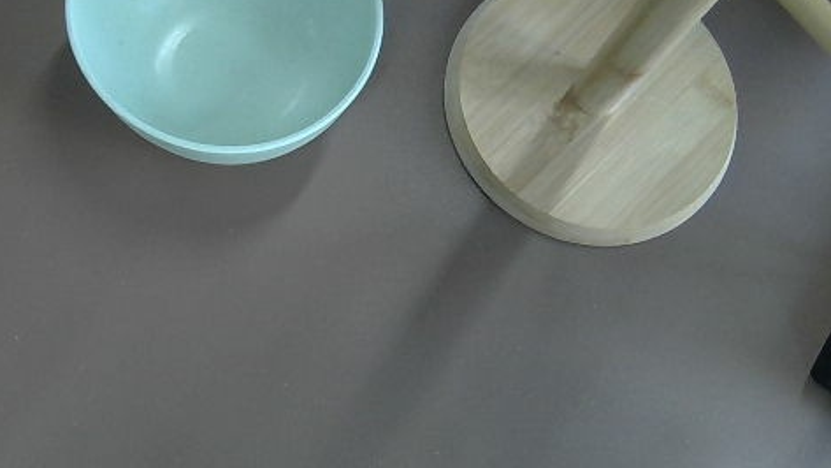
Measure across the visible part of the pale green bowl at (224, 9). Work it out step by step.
Actual span ≈ 13.2 cm
Opposite edges: (67, 27), (382, 27)
Span in pixels = 382 − 67 = 315 px
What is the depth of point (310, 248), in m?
0.383
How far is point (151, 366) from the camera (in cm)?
36.4
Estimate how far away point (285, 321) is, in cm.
37.4
